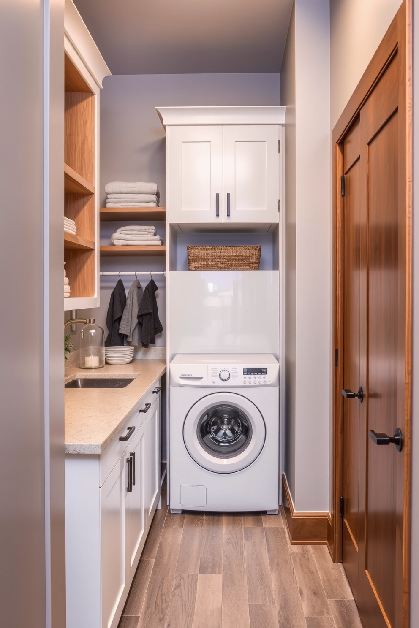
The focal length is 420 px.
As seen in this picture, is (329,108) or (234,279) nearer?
(329,108)

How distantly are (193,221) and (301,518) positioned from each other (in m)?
1.83

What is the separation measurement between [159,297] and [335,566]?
199cm

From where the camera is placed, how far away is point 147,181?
315 cm

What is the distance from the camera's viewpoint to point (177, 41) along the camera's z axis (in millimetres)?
2693

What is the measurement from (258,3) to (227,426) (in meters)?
2.44

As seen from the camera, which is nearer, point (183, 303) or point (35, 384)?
point (35, 384)

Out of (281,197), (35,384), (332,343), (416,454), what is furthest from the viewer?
(281,197)

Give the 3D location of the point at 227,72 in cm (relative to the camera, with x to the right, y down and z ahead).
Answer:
(13, -177, 309)

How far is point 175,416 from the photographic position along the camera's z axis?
8.30 ft

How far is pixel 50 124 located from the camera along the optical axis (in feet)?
2.20

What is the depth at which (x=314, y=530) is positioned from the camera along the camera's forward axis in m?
2.26

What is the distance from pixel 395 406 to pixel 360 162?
982mm

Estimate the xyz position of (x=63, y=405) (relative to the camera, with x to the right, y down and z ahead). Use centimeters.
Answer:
(-26, 16, 74)

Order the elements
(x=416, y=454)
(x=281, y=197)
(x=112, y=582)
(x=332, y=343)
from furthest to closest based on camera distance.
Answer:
(x=281, y=197) → (x=332, y=343) → (x=112, y=582) → (x=416, y=454)

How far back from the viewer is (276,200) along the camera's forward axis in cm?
266

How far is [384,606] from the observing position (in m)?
1.40

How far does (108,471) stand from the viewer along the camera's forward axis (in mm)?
1455

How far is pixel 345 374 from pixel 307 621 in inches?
40.6

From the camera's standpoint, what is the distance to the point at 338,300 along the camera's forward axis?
2.05 m

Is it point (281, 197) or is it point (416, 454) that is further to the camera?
point (281, 197)

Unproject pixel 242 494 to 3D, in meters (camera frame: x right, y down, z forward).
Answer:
(0.20, 1.08, 2.53)

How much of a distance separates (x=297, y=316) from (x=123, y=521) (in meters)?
1.28
